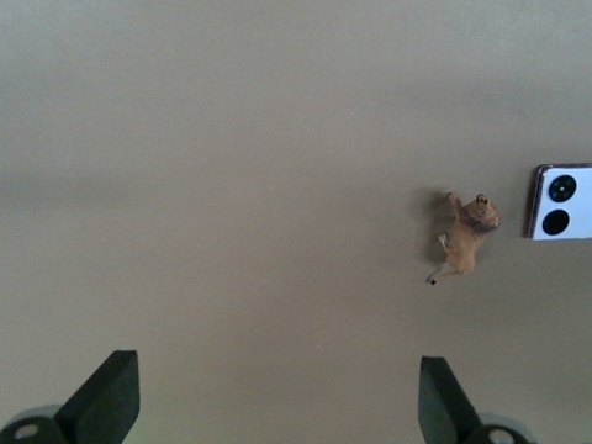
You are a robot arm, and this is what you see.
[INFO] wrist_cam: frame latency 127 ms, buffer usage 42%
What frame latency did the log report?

The log reported a frame latency of 127 ms.

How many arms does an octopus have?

An octopus has eight arms.

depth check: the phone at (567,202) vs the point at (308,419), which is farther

the point at (308,419)

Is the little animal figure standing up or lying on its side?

Lying on its side

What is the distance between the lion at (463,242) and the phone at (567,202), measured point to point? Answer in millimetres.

133 mm

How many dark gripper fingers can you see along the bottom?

There are two gripper fingers.

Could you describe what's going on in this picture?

A plain, greyish-beige surface fills most of the view, with a small brown lion figure resting toward the right. Beside it, a pale device with dark round lenses is partly cut off by the right edge. Two dark gripper fingers reach in from the bottom corners.

